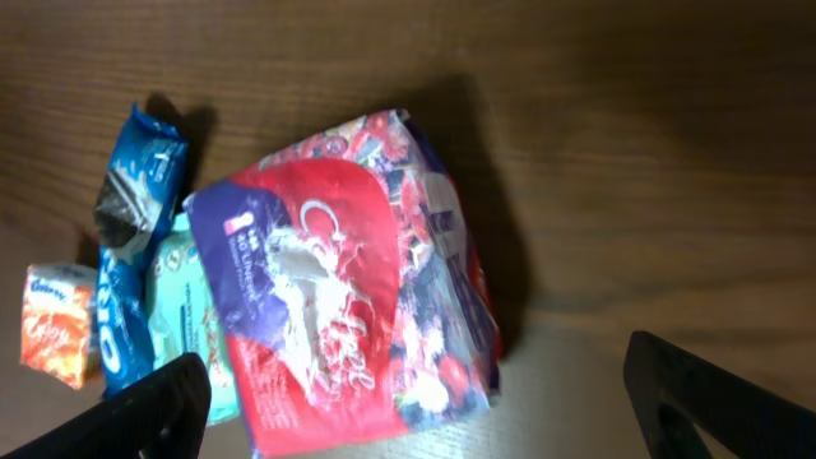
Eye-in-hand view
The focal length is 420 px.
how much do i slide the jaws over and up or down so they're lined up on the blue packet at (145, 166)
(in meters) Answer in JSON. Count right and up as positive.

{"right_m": -0.144, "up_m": 0.008}

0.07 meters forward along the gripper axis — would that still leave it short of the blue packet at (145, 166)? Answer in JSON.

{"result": true}

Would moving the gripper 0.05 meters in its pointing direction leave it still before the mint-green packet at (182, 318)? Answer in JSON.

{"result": true}

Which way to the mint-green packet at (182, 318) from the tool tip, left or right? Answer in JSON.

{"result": "left"}

